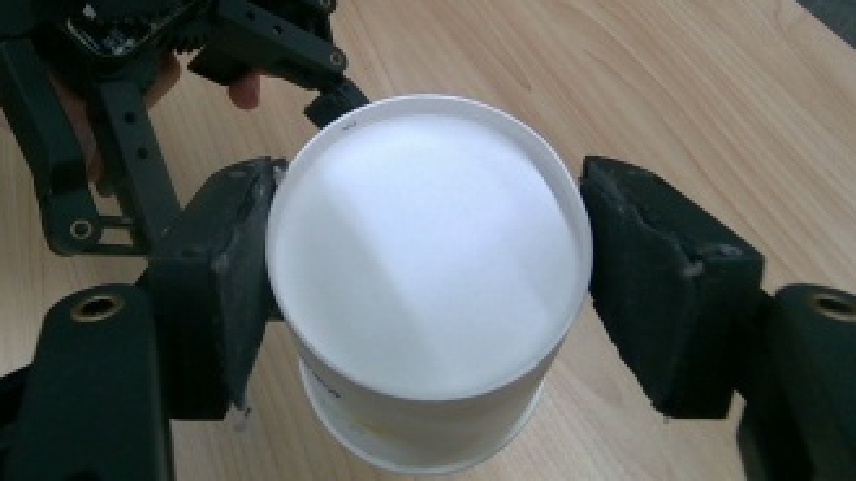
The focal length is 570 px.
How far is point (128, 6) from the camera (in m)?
0.149
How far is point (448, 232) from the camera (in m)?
0.090
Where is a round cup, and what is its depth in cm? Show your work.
Position in the image: (430, 243)
Endpoints: (291, 327), (590, 229)
Apparent span = √((590 − 291)² + (327 − 229)²) = 315 px
Physical span ≈ 4.8 cm
Depth = focal length × physical span ÷ apparent span = 570 × 4.8 ÷ 315 = 8.7 cm
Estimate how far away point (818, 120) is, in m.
0.316
